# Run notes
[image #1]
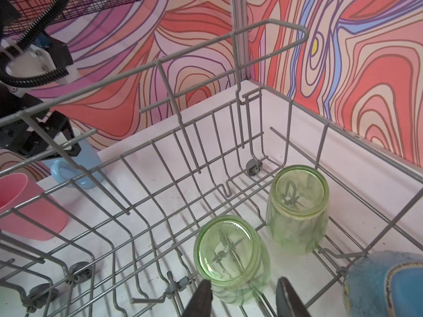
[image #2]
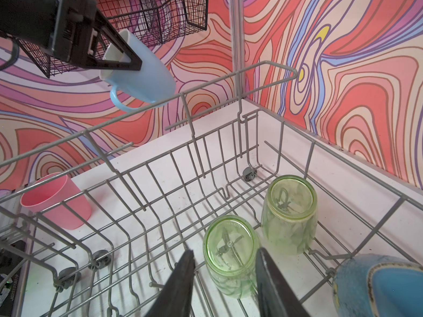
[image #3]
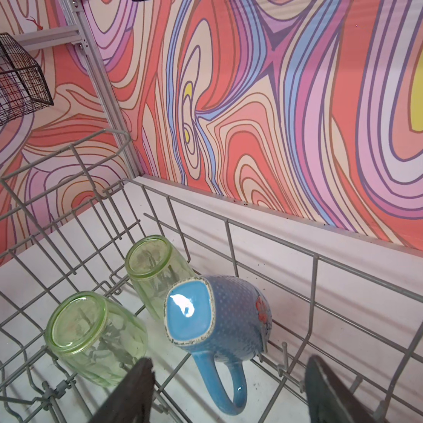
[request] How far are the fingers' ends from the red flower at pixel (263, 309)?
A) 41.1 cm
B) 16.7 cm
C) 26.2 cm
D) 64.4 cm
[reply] B
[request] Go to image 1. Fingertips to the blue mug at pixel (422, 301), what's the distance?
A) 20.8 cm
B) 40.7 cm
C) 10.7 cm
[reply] C
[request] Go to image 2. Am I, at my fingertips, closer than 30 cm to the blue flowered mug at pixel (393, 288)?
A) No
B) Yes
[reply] B
